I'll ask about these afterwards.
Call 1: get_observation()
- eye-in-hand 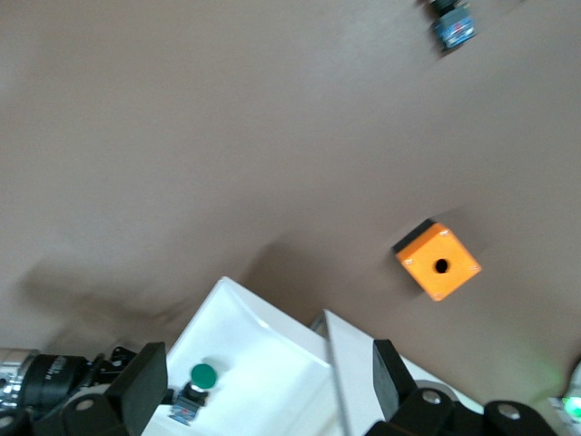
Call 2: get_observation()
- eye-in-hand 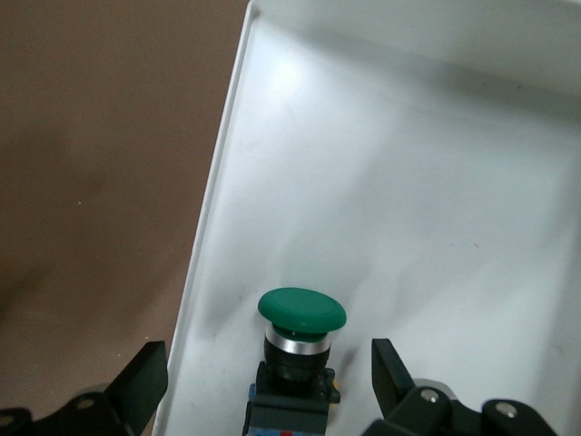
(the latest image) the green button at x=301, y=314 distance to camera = 14.6 centimetres
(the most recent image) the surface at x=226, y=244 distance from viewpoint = 17.3 centimetres
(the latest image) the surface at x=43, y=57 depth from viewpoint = 23.5 centimetres
